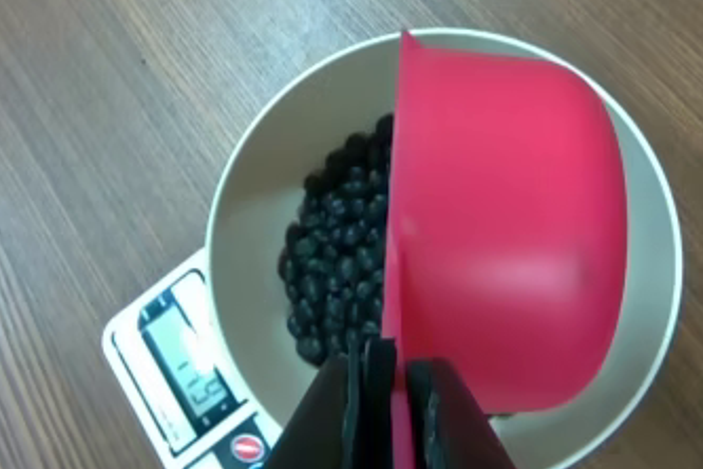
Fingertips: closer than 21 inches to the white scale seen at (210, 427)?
Yep.
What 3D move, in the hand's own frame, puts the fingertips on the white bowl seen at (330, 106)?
1.1 inches to the left, 1.4 inches down, 7.7 inches forward.
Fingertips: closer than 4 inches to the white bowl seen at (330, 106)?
Nope.
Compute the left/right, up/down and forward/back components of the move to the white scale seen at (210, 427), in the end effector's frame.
3.3 inches to the left, 6.9 inches down, 6.1 inches forward.
